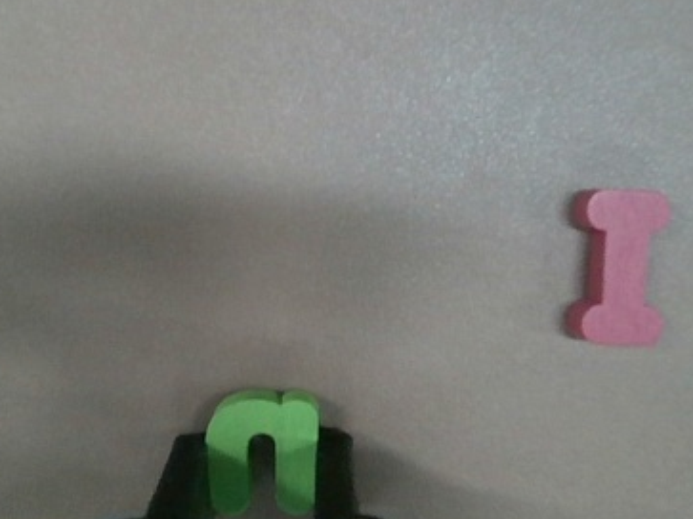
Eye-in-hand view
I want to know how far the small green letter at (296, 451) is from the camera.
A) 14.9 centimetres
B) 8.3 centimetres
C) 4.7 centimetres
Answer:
A
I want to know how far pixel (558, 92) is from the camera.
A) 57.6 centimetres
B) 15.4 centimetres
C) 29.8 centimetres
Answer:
B
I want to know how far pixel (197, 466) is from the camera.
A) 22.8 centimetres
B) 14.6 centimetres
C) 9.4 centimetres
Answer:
B
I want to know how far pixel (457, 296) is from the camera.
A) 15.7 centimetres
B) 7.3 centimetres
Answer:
A
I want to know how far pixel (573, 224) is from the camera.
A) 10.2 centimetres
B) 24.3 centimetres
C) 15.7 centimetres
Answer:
C
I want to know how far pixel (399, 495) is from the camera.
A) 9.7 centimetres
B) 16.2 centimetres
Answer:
B
